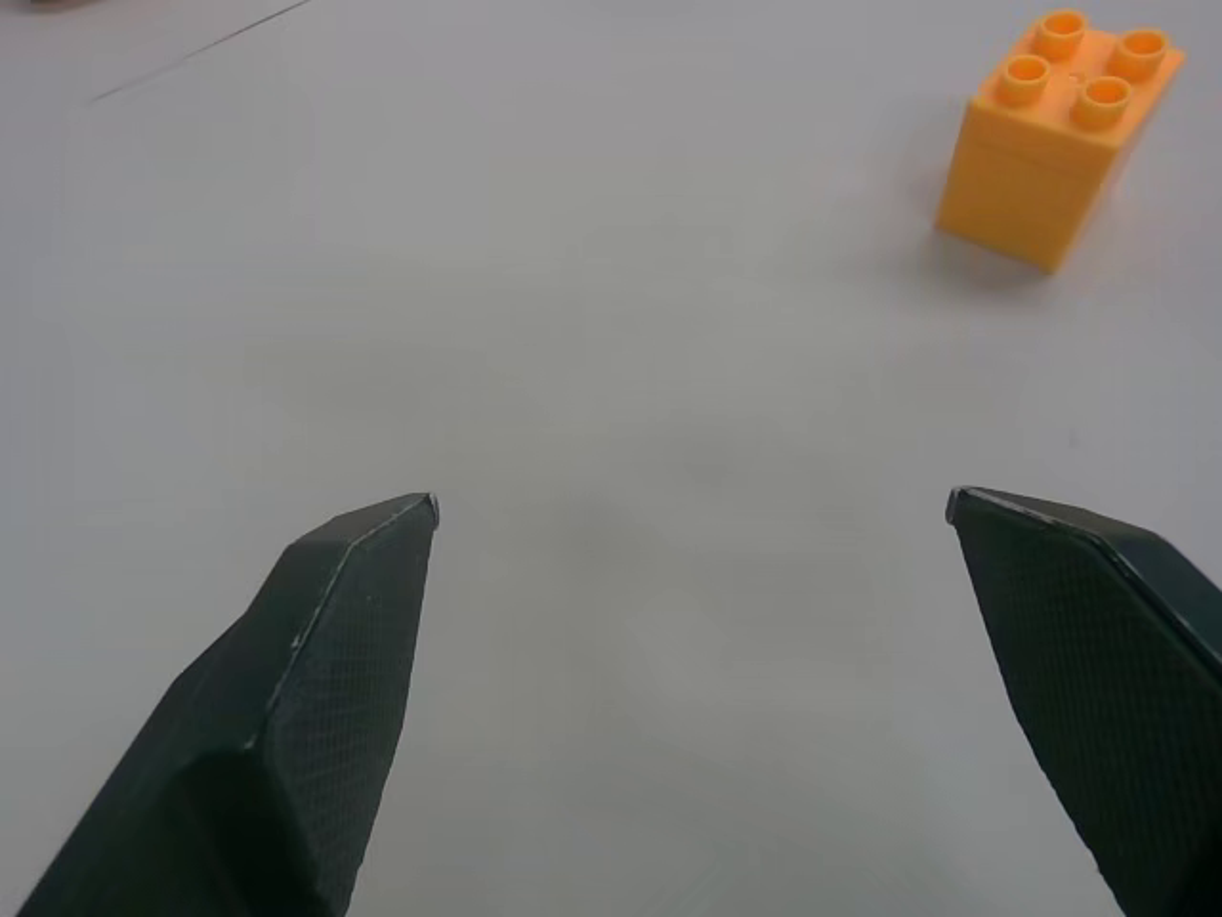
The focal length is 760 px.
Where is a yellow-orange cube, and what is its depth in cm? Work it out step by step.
Position in the image: (1060, 140)
Endpoints: (980, 87), (1114, 168)
Size in the image = sqrt((1114 - 980)^2 + (168 - 87)^2) = 157 px
Real size ≈ 3.2 cm
Depth = focal length * real size / size in the image = 760 * 3.2 / 157 = 15.5 cm
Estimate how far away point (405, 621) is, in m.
0.088
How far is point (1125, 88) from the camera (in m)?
0.149
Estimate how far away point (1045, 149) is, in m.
0.156
